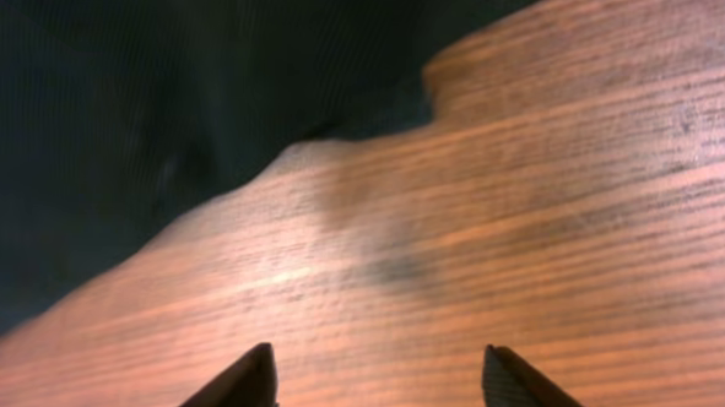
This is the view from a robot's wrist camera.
Q: How deep is the black garment at 164,88 relative to the fingertips, in the gripper's pointing direction? Answer in a sentence.
A: The axial distance from the jaws to the black garment at 164,88 is 2.4 cm.
Q: Lateral offset direction of the black garment at 164,88 relative to the TCP: left or right? Answer in a sentence.
A: To reach the black garment at 164,88, the hand has to go left.
Q: Up-down offset from the TCP line to the black garment at 164,88, per the wrist camera? Answer in a sentence.
A: On the wrist cam picture, the black garment at 164,88 is away from where the fingers aim, vertically, by 6.0 cm up.
